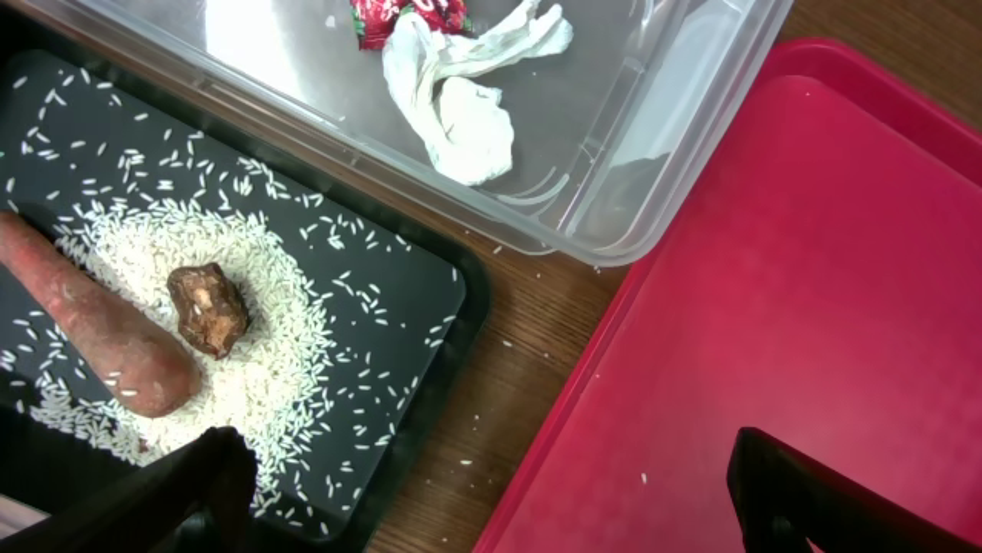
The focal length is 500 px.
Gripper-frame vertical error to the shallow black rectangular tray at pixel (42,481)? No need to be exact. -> 5 in down
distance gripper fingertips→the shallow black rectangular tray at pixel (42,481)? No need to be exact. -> about 11 in
